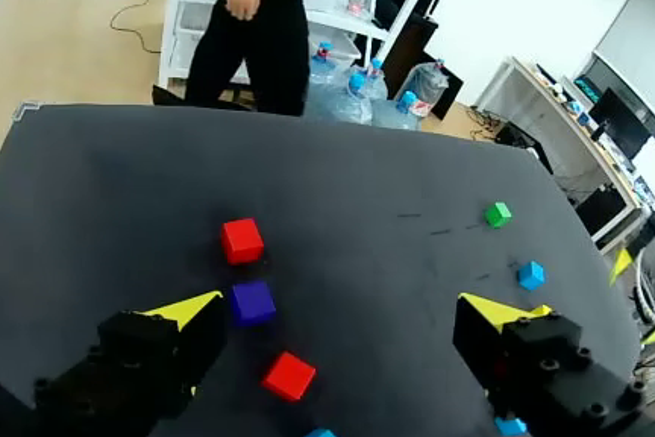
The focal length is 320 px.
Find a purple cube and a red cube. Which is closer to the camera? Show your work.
Purple cube: pixel (252, 302), depth ≈ 23.9 cm
Red cube: pixel (241, 242), depth ≈ 27.2 cm
Compare the depths: 23.9 < 27.2
Answer: purple cube
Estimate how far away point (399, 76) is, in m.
1.996
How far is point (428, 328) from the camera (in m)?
0.319
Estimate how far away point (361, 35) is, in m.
1.818
